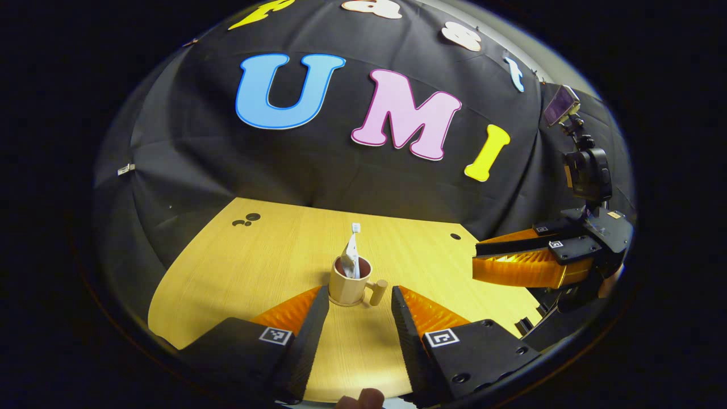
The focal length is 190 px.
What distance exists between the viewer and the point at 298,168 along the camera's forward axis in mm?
584

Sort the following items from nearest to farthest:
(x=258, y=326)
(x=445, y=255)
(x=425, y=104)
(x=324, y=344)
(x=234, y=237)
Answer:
(x=258, y=326) → (x=324, y=344) → (x=234, y=237) → (x=425, y=104) → (x=445, y=255)

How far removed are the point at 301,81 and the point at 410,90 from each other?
34.6 cm

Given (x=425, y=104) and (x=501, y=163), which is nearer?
(x=425, y=104)

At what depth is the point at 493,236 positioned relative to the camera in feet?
2.832

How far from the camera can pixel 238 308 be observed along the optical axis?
0.793ft

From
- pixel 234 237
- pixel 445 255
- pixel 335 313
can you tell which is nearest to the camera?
pixel 335 313

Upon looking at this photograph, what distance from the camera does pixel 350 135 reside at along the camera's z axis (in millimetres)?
535

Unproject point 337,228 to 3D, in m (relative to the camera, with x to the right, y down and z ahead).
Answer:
(-0.087, 0.073, 0.622)

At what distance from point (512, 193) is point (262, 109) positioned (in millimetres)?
1204

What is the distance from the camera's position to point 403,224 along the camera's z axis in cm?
76.0

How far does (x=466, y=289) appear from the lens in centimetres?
43.8

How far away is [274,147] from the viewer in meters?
0.515

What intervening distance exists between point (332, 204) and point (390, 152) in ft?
1.023

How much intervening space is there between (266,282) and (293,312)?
30.5 cm

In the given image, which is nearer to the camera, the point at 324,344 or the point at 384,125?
the point at 324,344

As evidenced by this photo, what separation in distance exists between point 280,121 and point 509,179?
40.73 inches

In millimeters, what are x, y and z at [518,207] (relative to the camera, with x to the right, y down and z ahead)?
(872, -13, 742)

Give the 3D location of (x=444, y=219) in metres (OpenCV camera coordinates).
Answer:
(0.390, 0.054, 0.808)

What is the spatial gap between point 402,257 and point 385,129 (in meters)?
0.470

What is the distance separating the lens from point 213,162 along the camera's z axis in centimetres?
46.7

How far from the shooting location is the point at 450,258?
592mm

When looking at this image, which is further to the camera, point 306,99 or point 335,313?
point 306,99
